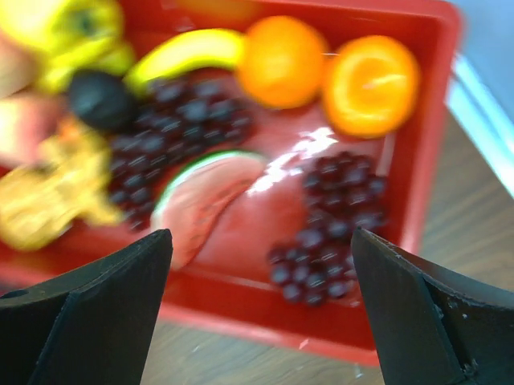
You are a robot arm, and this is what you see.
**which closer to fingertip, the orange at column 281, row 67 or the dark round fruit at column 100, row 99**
orange

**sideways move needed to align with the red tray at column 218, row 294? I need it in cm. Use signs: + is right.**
-4.3

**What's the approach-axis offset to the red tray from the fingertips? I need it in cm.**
4.5

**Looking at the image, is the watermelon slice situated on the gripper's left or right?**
left

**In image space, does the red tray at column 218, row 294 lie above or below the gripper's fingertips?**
below

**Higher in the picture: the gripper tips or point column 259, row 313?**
the gripper tips

